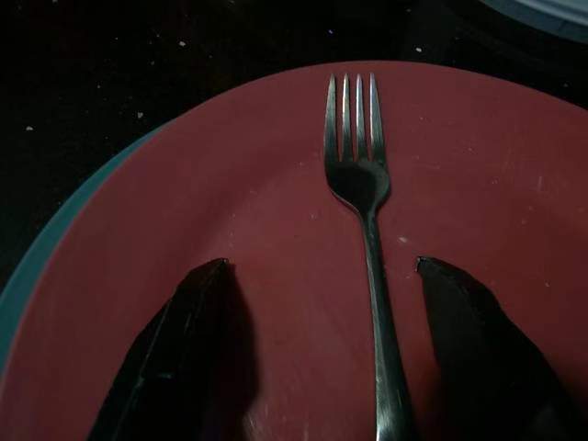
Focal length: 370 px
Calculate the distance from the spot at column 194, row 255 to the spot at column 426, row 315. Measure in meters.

The distance is about 0.069 meters.

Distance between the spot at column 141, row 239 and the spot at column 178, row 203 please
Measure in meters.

Just about 0.015 meters.

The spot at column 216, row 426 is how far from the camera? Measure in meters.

Roughly 0.087 meters from the viewpoint.

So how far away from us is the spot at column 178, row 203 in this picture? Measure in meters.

Depth: 0.114 meters.

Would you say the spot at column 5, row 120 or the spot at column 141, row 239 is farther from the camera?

The spot at column 5, row 120 is more distant.

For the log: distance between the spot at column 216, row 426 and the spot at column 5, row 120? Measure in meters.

0.168 meters

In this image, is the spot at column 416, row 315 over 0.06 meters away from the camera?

yep

